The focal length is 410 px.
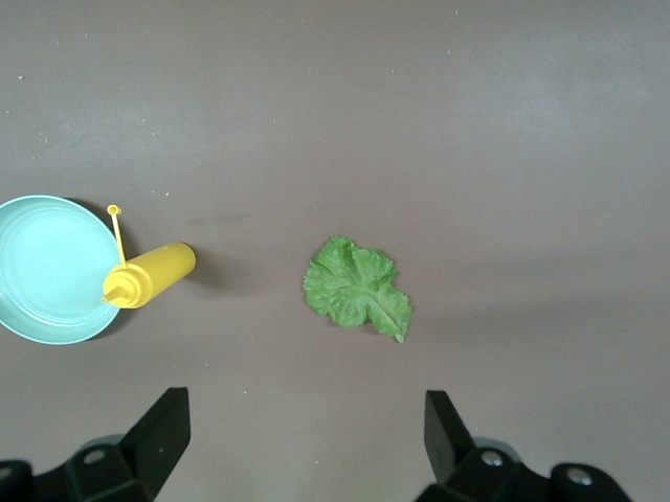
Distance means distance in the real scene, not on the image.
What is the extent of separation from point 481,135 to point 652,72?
224 millimetres

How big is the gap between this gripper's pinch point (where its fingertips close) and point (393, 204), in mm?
395

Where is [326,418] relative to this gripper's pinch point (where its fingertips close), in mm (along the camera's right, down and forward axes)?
(-6, 181, 422)

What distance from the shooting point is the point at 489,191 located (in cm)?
52.7

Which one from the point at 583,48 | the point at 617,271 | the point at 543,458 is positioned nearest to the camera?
the point at 583,48

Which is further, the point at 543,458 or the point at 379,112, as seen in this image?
the point at 543,458

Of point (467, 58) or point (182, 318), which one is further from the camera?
point (182, 318)

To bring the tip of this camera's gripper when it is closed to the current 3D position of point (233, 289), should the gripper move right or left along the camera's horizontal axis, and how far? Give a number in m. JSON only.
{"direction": "left", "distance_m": 0.130}

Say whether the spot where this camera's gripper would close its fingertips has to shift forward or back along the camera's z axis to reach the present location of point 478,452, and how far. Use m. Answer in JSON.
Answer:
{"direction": "back", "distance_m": 0.055}

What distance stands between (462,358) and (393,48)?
42.1 cm

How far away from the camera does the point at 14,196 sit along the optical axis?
1.722ft

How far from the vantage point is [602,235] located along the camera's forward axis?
538 millimetres

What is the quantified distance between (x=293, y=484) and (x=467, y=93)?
1.980ft

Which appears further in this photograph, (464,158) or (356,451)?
(356,451)

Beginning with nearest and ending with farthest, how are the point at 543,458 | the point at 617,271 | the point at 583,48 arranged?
the point at 583,48 < the point at 617,271 < the point at 543,458

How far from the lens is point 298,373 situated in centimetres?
57.2

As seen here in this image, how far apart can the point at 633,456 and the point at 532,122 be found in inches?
20.29

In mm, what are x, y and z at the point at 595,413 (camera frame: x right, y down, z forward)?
(376, 235, 585)

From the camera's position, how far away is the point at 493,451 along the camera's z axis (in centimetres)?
10.9

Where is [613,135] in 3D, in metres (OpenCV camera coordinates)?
(0.355, -0.151, 0.515)

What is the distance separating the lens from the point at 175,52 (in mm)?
494

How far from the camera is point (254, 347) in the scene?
0.565 meters

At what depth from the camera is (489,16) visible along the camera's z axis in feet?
1.606

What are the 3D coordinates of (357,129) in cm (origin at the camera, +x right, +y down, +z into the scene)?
(2.5, -15.7, 51.3)

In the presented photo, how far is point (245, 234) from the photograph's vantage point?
0.536 meters

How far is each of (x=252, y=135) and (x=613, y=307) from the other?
1.777 ft

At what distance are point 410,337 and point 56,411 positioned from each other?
1.712ft
